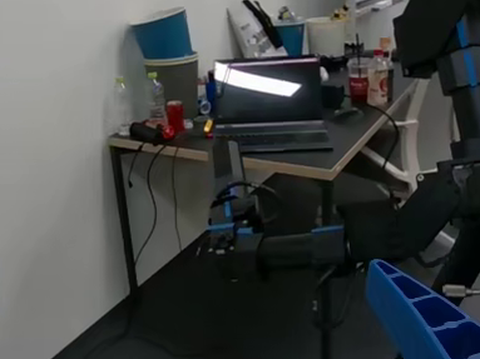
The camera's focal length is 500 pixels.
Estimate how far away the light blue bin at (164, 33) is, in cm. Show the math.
Actual span ≈ 18.6 cm
Edge pixels: (137, 40), (188, 31)
Span in pixels = √((188 − 137)² + (40 − 31)²) = 52 px
Distance = focal length × actual span ÷ span in pixels = 500 × 18.6 ÷ 52 = 178.8 cm
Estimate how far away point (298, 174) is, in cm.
135.3
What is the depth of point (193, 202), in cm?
220.6
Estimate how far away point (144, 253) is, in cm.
198.7
